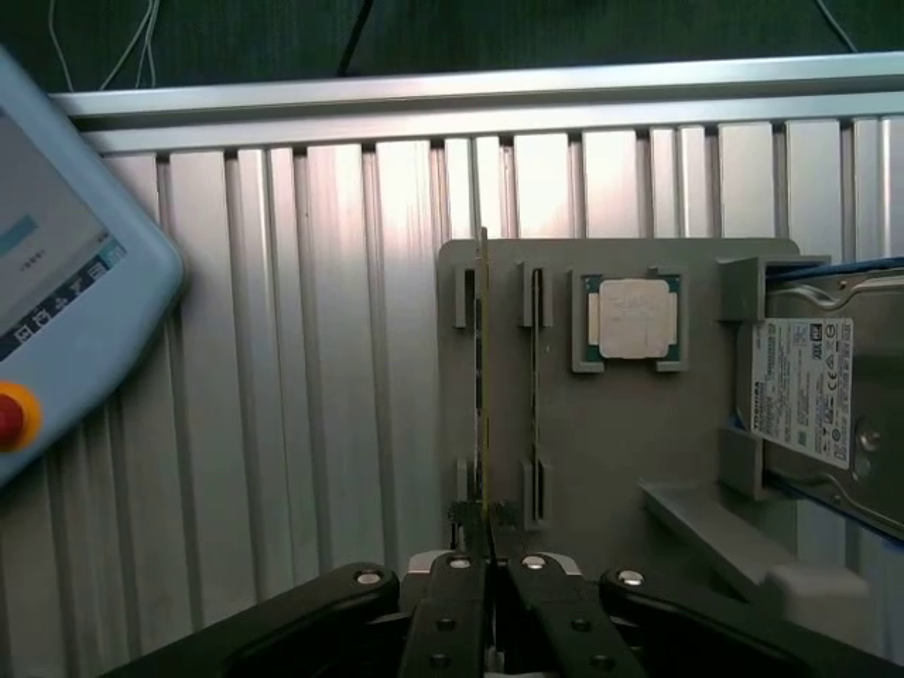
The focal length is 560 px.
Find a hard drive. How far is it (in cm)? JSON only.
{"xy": [808, 390], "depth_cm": 24.6}
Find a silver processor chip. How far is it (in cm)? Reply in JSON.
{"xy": [632, 318], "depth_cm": 30.1}
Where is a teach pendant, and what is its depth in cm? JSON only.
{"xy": [65, 284], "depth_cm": 29.0}
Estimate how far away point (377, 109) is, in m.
0.321
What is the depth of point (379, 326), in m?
0.327
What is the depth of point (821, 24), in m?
1.139
